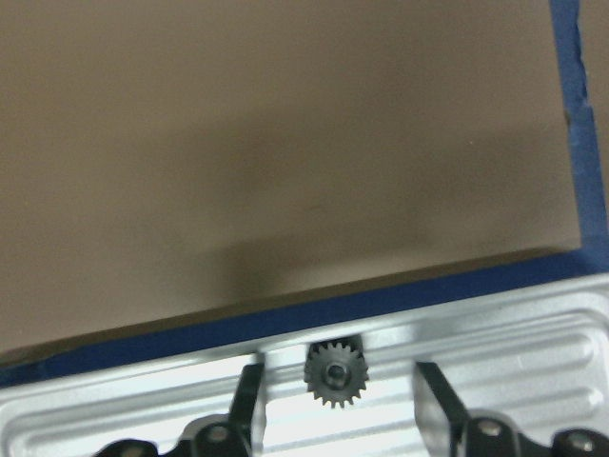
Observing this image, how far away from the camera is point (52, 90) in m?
0.15

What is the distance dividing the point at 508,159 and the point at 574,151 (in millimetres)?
23

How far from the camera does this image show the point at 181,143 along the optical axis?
15.2cm

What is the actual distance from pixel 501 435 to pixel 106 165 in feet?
0.47

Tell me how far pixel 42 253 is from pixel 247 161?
3.14 inches

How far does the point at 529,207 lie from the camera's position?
0.15 metres

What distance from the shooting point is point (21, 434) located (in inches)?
6.35

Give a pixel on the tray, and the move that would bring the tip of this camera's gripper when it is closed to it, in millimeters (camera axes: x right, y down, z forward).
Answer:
(519, 333), offset (63, -21, -4)

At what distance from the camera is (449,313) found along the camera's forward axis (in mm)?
151

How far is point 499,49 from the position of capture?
0.485 feet

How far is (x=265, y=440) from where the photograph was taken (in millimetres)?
161

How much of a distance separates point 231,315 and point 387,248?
6.0cm

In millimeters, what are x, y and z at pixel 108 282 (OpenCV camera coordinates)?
(-70, 19, 157)

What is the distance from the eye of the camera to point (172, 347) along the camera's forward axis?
159mm

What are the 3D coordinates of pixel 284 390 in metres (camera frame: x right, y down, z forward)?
(-0.008, 0.058, 0.159)
